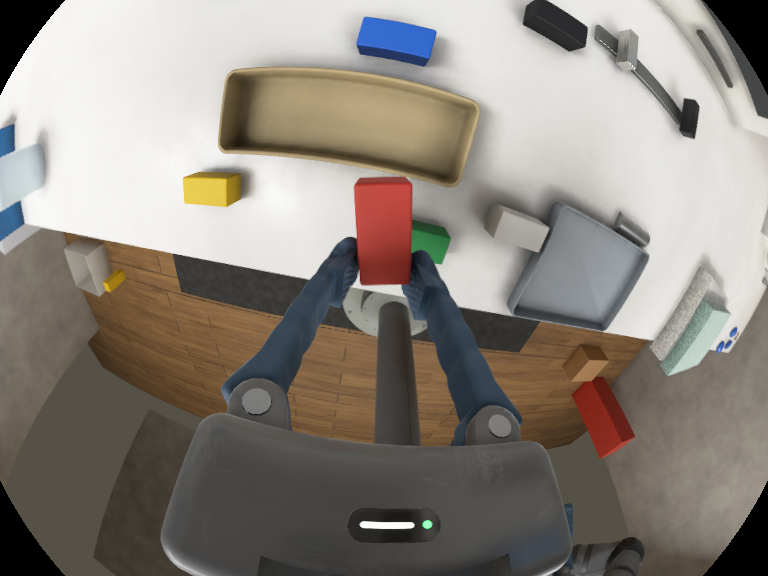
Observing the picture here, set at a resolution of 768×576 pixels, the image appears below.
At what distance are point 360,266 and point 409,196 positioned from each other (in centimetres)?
4.8

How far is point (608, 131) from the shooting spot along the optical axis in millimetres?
178

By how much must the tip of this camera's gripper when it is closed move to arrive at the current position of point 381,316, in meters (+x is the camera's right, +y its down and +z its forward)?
(-0.010, 0.147, 1.010)

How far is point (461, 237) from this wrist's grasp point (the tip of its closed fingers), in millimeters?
126

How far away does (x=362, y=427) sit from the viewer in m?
2.244

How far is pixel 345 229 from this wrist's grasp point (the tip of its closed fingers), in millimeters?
103

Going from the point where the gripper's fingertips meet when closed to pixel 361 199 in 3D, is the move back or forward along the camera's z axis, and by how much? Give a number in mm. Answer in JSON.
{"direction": "back", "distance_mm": 50}

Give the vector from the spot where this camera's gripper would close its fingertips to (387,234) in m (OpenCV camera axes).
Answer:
(0.003, -0.013, -0.040)

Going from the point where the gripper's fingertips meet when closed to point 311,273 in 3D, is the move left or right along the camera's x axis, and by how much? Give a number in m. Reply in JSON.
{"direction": "left", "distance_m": 0.082}

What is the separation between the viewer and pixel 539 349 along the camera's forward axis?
1.649 meters

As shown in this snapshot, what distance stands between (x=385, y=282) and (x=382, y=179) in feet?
0.194

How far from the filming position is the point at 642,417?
1488 millimetres

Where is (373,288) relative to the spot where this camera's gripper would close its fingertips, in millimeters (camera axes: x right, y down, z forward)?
(-11, 16, 123)

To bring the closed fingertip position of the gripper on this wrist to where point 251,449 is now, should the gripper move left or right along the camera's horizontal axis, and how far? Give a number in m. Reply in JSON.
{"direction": "left", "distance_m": 0.028}

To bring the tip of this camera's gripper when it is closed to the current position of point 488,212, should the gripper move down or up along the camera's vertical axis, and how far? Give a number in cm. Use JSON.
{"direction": "up", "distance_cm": 6.3}

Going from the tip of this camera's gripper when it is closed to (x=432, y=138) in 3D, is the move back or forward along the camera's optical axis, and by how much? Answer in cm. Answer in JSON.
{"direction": "forward", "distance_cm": 2.9}

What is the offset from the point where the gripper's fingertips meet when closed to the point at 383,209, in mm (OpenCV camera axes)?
(1, -25, -47)

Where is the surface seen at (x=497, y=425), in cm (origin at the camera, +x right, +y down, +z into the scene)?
(3.7, 4.5, 7.1)

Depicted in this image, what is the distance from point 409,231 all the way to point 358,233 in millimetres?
27

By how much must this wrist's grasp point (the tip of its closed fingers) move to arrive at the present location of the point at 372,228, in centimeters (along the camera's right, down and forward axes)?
(-0.5, -1.6, -4.2)
